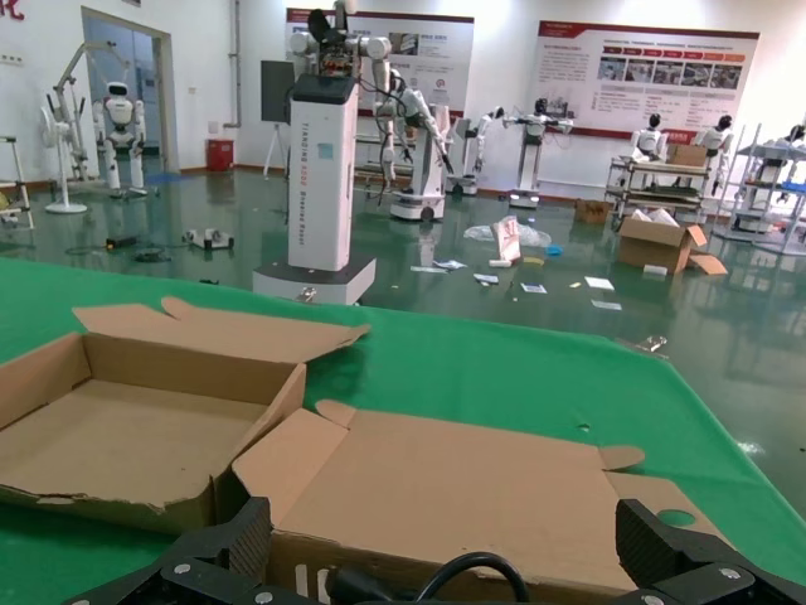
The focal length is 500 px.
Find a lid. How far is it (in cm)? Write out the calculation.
Position in the image: (228, 333)
Opposite edges: (75, 308), (343, 347)
Size in the image = sqrt((343 - 75)**2 + (347 - 308)**2) = 271 px
Actual size ~ 31.0 cm
Depth = focal length * actual size / size in the image = 500 * 31.0 / 271 = 57.2 cm
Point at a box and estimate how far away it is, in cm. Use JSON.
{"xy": [127, 419], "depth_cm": 46.2}
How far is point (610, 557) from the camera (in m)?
0.301
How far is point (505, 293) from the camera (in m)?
3.497
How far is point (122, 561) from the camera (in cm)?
31.8
